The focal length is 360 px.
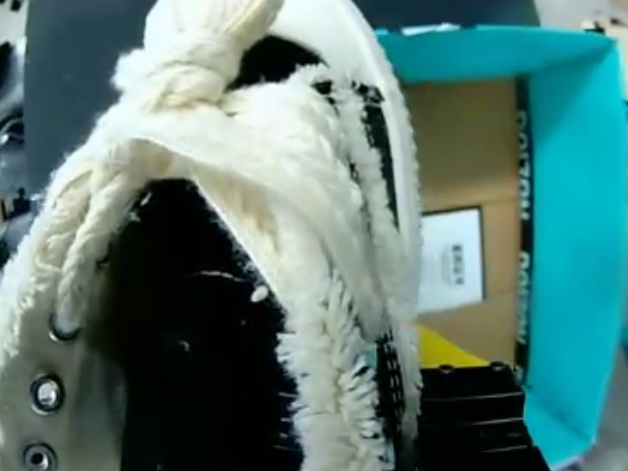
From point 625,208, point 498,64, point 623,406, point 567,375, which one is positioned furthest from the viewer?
point 623,406

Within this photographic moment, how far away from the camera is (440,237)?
1.198ft

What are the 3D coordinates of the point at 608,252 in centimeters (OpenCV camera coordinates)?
(23.3, 2.0, 22.2)

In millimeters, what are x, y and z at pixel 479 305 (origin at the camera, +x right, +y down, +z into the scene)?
(186, 84, 380)

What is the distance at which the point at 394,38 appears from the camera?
19.2 cm

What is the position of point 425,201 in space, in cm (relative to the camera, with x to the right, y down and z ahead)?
(11.3, -3.5, 35.6)

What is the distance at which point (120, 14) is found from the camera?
33.6 cm

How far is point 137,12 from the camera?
0.334m

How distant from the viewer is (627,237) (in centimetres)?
20.0

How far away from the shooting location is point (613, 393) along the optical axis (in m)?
1.195

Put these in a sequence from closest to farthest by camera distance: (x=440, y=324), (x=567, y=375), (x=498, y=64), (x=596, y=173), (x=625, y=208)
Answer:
(x=625, y=208)
(x=596, y=173)
(x=498, y=64)
(x=567, y=375)
(x=440, y=324)

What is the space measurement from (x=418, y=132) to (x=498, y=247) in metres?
0.156

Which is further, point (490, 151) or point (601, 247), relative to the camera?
point (490, 151)

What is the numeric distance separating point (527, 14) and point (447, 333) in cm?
38.8

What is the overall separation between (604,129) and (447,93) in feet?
0.542

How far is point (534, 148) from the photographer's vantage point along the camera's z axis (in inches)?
11.85

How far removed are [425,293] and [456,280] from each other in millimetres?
38

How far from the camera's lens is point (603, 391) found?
237mm

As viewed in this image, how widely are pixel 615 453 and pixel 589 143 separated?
6.681ft

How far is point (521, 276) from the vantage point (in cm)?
35.4

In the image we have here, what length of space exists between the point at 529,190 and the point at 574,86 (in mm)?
123

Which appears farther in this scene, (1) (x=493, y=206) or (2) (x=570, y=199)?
(1) (x=493, y=206)

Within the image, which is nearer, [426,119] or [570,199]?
[570,199]
